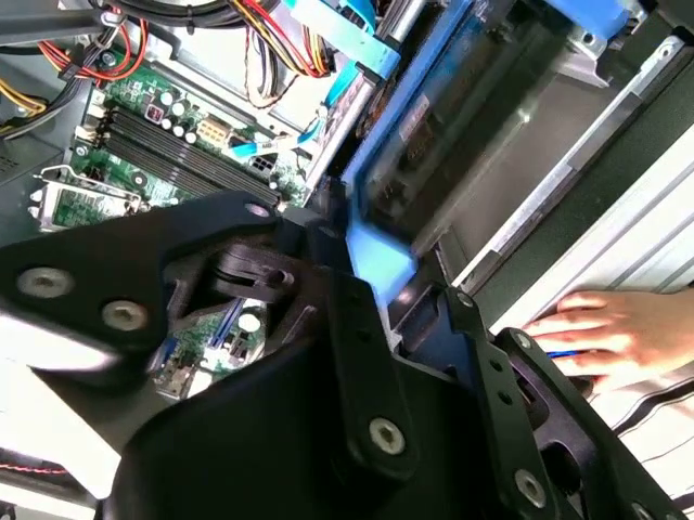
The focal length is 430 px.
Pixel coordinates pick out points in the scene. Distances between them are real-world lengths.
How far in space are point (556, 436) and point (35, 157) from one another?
14.08 inches

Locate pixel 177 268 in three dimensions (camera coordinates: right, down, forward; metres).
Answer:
(-0.034, 0.002, 0.085)

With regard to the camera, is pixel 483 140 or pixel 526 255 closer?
pixel 483 140

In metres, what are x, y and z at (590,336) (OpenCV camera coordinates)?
(0.215, 0.069, 0.374)

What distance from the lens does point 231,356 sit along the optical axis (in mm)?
420

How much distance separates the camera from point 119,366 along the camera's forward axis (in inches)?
2.46

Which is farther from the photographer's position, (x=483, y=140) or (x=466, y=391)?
(x=483, y=140)

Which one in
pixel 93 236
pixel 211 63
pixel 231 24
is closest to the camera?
pixel 93 236

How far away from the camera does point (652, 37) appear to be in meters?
0.141

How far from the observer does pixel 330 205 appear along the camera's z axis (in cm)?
13.7

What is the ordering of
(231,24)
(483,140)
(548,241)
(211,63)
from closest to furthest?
(483,140) < (548,241) < (231,24) < (211,63)

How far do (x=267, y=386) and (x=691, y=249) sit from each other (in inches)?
17.37

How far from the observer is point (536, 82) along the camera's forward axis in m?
0.123

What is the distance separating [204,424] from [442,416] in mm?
44

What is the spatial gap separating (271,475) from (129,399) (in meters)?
0.026

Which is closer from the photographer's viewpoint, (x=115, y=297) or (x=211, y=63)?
(x=115, y=297)

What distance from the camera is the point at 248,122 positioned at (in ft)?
1.009

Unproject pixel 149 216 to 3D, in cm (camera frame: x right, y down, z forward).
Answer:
(-4.1, -0.9, 8.9)

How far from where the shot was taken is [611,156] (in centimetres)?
15.6

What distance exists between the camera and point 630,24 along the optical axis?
0.143 meters

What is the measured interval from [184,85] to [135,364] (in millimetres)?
279

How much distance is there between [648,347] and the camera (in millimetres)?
364

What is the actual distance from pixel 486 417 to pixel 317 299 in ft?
0.132
